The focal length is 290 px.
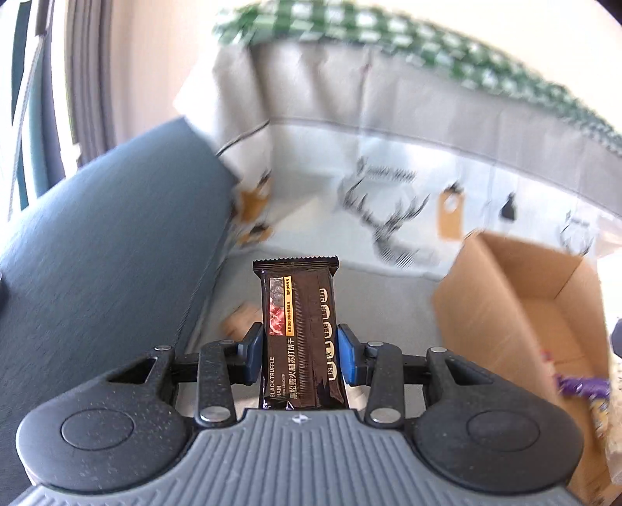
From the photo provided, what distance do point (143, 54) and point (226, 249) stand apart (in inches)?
25.28

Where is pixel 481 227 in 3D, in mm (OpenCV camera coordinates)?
(403, -75, 556)

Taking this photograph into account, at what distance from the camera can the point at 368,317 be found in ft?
1.184

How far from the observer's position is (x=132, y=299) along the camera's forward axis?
0.589ft

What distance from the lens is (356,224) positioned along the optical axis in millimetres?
530

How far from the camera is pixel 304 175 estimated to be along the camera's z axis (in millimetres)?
515

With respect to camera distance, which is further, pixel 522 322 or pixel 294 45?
pixel 294 45

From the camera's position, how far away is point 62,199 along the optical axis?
0.182 meters

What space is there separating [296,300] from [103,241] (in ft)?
0.508

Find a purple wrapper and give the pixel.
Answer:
(579, 387)

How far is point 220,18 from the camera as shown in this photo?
0.349 metres

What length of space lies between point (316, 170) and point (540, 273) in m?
0.436

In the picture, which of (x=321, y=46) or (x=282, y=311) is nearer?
(x=282, y=311)

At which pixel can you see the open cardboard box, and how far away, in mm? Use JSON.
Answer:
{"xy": [517, 308], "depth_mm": 210}

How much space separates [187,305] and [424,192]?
49.4 cm

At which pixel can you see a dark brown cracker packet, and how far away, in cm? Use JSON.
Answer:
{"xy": [297, 335], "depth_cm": 12.0}

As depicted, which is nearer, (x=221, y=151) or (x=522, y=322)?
(x=522, y=322)

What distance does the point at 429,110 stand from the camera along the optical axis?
47.7cm

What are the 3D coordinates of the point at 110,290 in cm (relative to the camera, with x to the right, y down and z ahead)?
(-12.9, 2.0, 16.4)

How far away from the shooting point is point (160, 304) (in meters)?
0.217

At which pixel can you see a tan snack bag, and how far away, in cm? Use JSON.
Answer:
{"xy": [241, 319], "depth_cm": 27.5}
